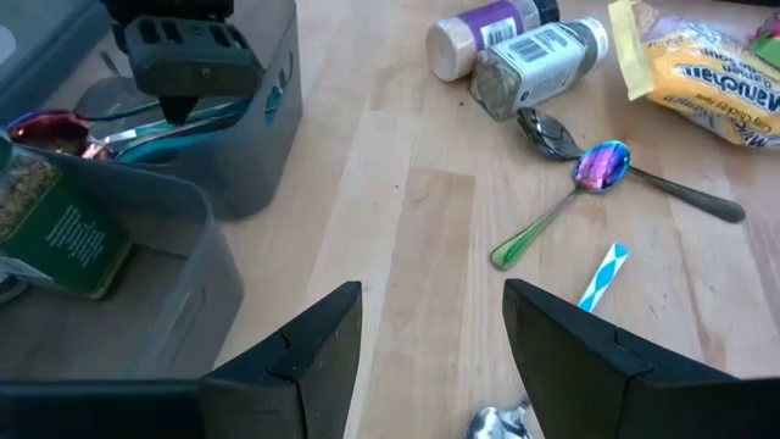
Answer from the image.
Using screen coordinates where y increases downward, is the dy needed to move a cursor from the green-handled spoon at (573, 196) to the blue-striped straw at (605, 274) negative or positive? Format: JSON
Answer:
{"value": "positive"}
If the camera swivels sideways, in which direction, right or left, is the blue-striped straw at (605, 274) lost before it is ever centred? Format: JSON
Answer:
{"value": "left"}
